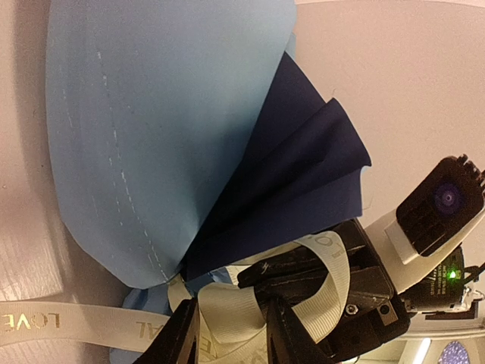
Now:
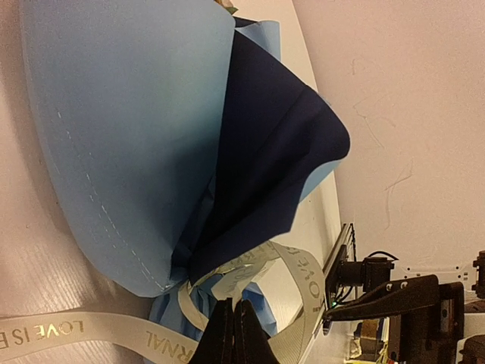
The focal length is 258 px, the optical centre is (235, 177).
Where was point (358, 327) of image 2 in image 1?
hidden
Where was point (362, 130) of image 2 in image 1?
hidden
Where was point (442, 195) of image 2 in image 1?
hidden
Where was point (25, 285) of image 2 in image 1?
out of view
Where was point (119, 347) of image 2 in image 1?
[92, 346]
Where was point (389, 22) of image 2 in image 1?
[377, 61]
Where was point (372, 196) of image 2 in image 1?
hidden
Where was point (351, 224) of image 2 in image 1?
hidden
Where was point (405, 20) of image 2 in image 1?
[392, 61]
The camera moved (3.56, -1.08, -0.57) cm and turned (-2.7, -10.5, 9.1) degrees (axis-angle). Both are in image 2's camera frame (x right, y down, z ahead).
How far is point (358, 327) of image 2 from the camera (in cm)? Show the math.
In image 1: hidden, so can't triangulate
Estimated depth ≈ 74.1 cm
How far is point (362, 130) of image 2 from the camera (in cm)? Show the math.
In image 1: hidden, so can't triangulate
Estimated depth ≈ 63.3 cm
